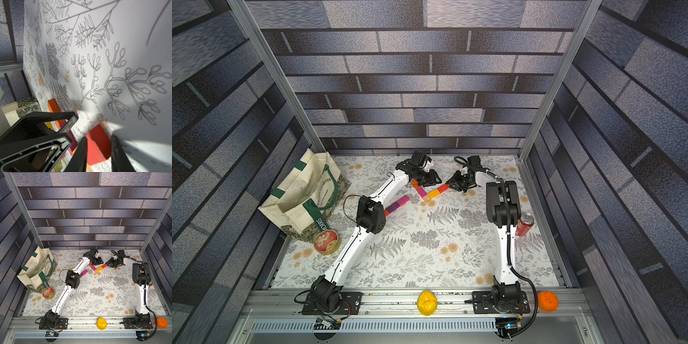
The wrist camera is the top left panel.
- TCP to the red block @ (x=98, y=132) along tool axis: 0.007 metres.
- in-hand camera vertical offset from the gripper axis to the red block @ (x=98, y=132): 0.003 metres up.
